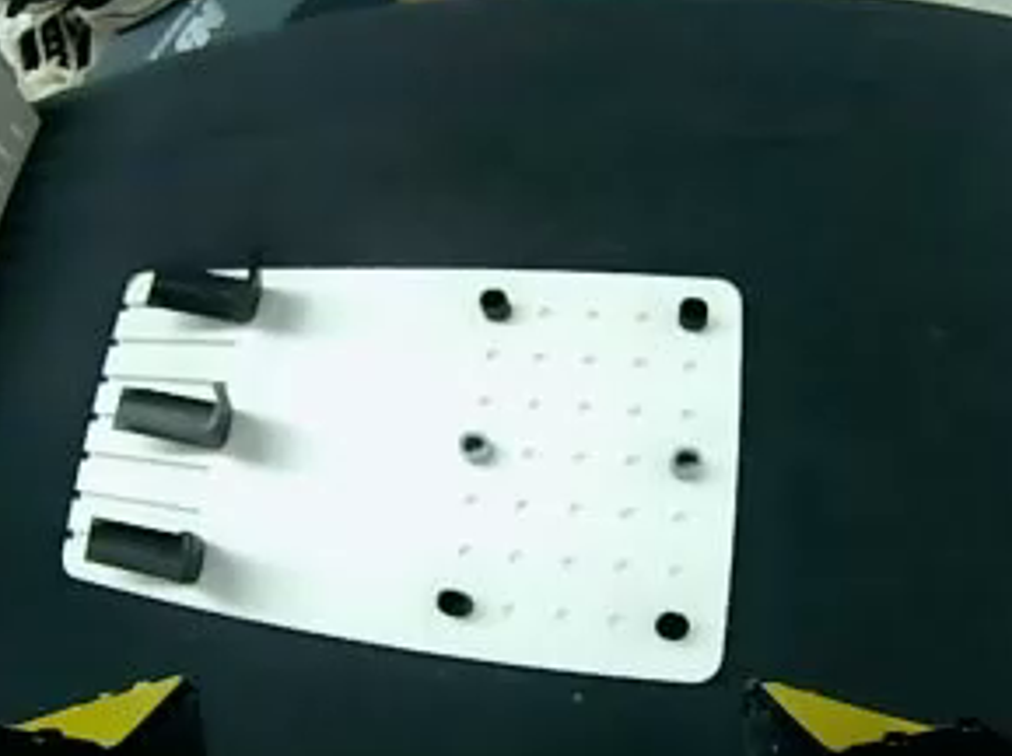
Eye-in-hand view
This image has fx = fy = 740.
[request] the white board how wide
In mm, please. Number only.
[reply] 157
[request] I'd like the distance from the camera to the white board. In mm, please. Number only.
[reply] 295
